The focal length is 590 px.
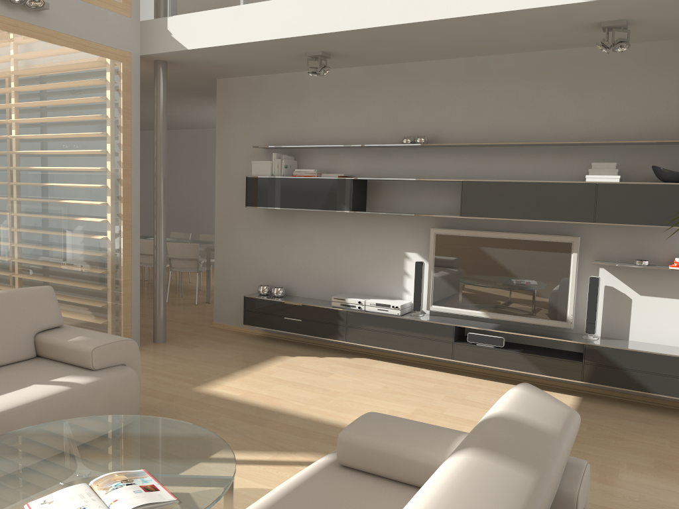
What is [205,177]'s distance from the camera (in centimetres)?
1142

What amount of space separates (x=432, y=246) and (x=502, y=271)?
0.65 meters

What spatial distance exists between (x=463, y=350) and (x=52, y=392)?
310 cm

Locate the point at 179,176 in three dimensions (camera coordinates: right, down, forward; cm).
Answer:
(-320, -156, 1174)

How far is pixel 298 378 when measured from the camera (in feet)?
15.7

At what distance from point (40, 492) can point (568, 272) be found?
388 cm

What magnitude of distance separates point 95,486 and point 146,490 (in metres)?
0.20

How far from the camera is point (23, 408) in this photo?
115 inches

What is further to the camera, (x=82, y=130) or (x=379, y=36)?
(x=82, y=130)

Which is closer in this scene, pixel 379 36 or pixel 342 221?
pixel 379 36

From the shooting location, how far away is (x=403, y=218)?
17.6ft

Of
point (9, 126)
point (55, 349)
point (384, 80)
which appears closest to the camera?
point (55, 349)

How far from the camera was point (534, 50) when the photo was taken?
4.69 m

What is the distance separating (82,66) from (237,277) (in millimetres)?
2563

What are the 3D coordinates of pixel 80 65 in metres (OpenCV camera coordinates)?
(-2.12, -1.54, 4.81)

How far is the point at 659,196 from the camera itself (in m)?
4.11

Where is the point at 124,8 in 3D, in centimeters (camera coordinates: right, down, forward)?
(-188, -215, 514)

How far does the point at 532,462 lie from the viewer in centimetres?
157

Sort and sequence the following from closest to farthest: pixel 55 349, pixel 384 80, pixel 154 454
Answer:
pixel 154 454 → pixel 55 349 → pixel 384 80

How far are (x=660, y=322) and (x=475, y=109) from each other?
7.30 ft

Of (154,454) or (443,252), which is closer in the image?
(154,454)

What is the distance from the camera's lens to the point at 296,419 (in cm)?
393

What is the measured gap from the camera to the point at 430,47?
15.4ft
